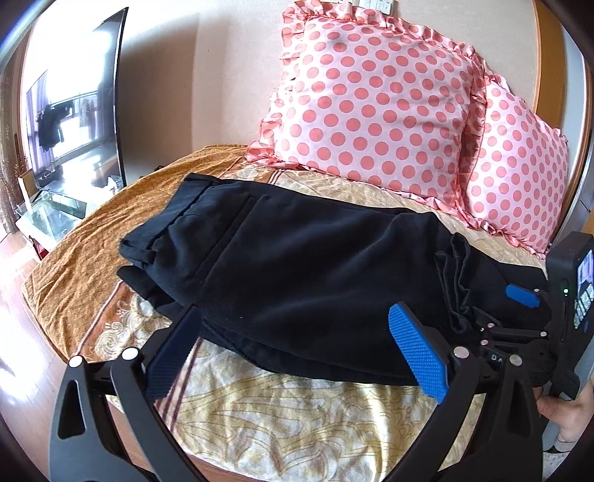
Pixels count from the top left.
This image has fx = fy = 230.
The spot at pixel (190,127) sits 23.7 inches from the camera.
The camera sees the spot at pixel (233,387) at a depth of 5.2 inches.
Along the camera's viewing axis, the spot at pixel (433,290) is 8.2 inches out.
